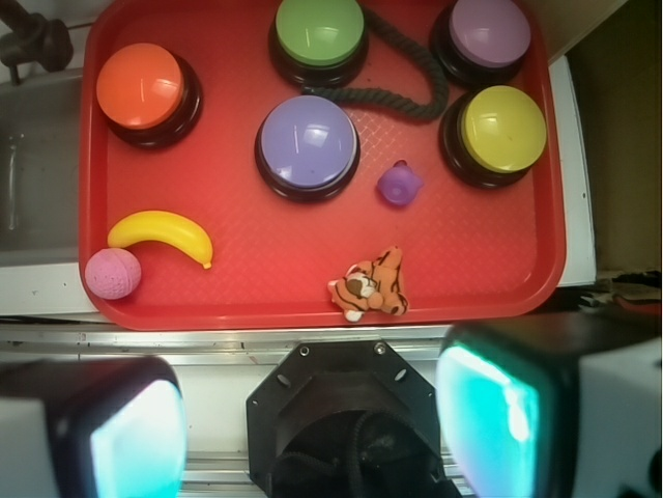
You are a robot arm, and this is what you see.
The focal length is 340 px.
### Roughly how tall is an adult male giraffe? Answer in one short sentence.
An adult male giraffe is usually about 5 to 5.5 metres tall.

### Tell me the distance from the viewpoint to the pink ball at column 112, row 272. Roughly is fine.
10 inches

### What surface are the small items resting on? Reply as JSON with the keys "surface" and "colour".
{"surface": "tray", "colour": "red"}

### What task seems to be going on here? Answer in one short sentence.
The robot seems to be getting ready to press a button or pick up a toy.

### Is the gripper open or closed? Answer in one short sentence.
The gripper is open, with its two fingers wide apart.

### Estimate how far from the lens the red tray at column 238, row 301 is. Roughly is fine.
11 inches

